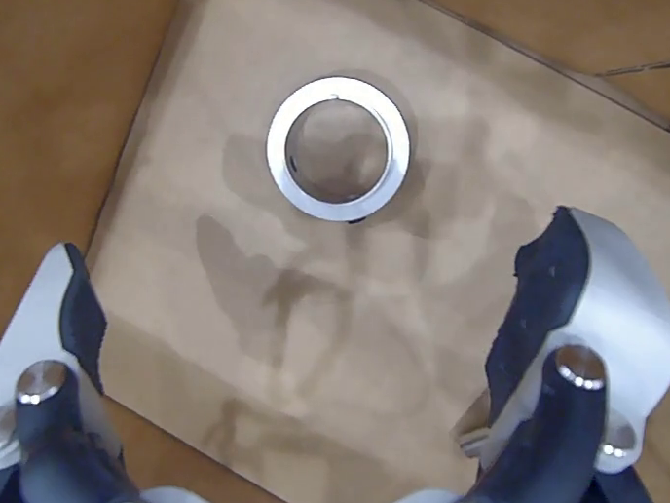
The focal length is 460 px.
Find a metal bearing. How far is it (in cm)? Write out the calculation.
Position in the image: (345, 89)
Endpoints: (287, 97), (388, 199)
Apparent span = sqrt((388 - 287)^2 + (199 - 97)^2) = 144 px
Physical span: about 4.9 cm
Distance from the camera = focal length * physical span / apparent span = 460 * 4.9 / 144 = 15.7 cm
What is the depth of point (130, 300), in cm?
20.6
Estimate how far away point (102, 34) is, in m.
0.140
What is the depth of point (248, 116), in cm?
17.4
